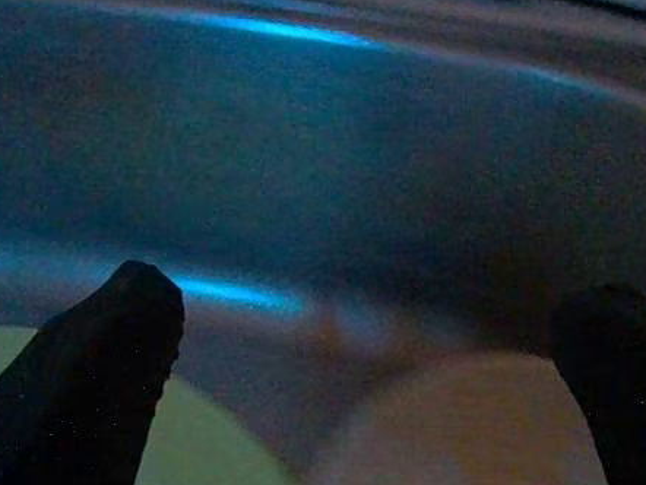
- Is the gap between the camera and pixel (364, 176) smaller than 10 cm? True or false?
= False.
- Is the separation between pixel (632, 116) and the camera under 15 cm? True or false?
= False.
- which one closer to camera, pixel (452, 81) or pixel (627, 436)?
= pixel (627, 436)
- Give me the depth of pixel (240, 102). Answer in cm. Leave out the unit.
= 29.1
- Estimate the distance between the camera and pixel (477, 35). Answer in cm. Leave out the unit.
= 28.7
